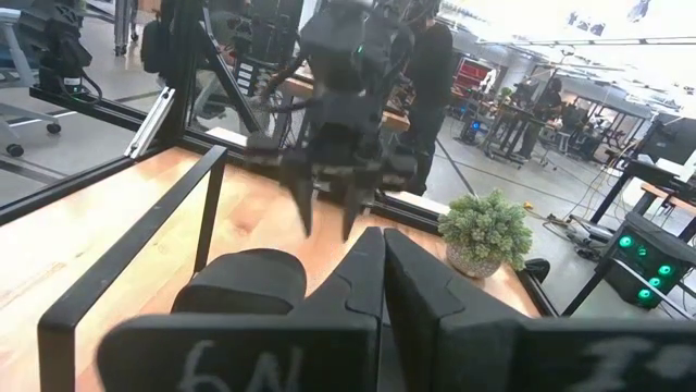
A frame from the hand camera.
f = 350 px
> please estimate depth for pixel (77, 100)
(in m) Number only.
0.697
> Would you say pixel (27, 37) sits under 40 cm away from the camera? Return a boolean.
false
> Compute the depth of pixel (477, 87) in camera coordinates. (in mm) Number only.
4483
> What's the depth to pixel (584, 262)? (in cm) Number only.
311.4
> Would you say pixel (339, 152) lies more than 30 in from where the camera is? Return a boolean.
false
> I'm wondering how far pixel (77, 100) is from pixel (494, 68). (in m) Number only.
4.598
